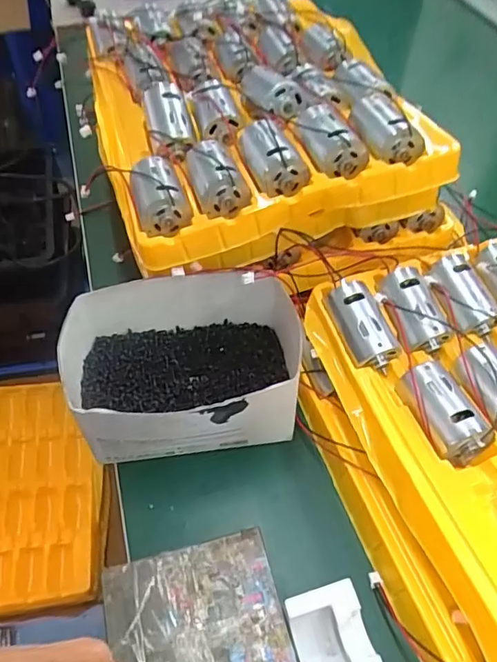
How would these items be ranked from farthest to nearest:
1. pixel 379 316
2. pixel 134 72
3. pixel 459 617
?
pixel 134 72
pixel 379 316
pixel 459 617

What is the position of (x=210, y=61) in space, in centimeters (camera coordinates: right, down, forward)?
(-3.3, -23.4, 45.7)

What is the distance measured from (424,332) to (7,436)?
0.748m

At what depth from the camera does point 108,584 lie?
31.0 centimetres

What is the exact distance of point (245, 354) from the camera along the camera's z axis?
40.2 centimetres

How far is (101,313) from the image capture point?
1.248 ft

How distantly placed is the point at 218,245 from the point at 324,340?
0.100 metres

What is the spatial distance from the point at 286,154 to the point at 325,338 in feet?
0.421

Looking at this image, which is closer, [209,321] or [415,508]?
[415,508]

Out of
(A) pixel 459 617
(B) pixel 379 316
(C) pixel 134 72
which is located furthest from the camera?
(C) pixel 134 72

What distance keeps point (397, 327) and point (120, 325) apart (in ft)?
0.661

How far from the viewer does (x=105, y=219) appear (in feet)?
1.812

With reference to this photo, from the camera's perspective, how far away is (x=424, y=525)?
299 mm

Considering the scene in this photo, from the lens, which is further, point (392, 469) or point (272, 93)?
point (272, 93)

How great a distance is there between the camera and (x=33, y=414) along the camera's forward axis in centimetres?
89.4

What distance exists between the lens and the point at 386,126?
36.3cm

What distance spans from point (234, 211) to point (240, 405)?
13.4cm

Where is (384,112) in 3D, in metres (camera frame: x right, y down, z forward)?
(0.098, -0.157, 0.379)

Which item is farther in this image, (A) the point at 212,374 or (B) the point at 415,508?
(A) the point at 212,374

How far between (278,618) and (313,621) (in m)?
0.020

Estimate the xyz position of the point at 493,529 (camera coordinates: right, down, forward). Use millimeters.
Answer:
(133, 107, 285)

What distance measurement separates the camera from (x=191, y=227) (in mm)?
352

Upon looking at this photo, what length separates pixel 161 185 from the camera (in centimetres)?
35.2
